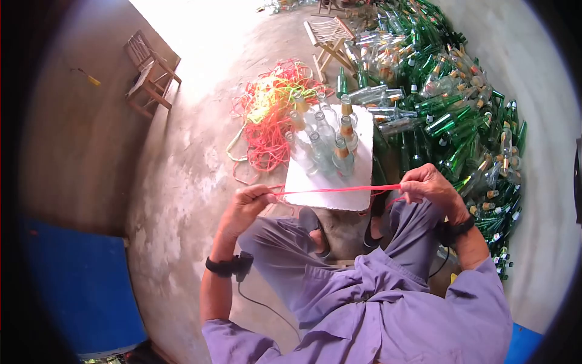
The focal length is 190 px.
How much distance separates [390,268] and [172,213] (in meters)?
1.356

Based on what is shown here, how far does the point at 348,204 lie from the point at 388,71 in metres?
0.885

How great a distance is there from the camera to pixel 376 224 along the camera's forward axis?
73.8cm

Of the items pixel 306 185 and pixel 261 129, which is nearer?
pixel 306 185

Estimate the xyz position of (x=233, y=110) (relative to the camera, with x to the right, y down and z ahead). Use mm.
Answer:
(-461, -473, 1111)

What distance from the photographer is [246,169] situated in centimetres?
103.9

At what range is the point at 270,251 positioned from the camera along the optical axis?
17.59 inches

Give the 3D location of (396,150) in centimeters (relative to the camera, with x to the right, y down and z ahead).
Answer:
(48.3, -16.5, 88.0)

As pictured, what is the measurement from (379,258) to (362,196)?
231 millimetres

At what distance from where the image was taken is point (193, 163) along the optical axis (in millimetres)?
1137

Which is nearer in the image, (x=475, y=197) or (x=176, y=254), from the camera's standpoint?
(x=475, y=197)

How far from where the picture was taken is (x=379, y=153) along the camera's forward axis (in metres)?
0.871

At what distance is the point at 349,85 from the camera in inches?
41.41

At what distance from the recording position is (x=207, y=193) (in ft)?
3.423

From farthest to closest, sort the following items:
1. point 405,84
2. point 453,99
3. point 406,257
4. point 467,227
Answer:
point 405,84, point 453,99, point 406,257, point 467,227

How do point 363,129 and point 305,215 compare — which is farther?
point 305,215

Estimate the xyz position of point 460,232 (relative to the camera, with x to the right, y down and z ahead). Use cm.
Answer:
(32.7, 10.5, 27.7)

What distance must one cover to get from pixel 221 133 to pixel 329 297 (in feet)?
3.767

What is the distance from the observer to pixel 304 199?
696mm

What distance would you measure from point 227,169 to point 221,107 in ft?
1.814

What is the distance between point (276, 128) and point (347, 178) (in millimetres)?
524

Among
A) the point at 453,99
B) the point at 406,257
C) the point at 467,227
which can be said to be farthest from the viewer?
the point at 453,99

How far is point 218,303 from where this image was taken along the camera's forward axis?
29.9 cm
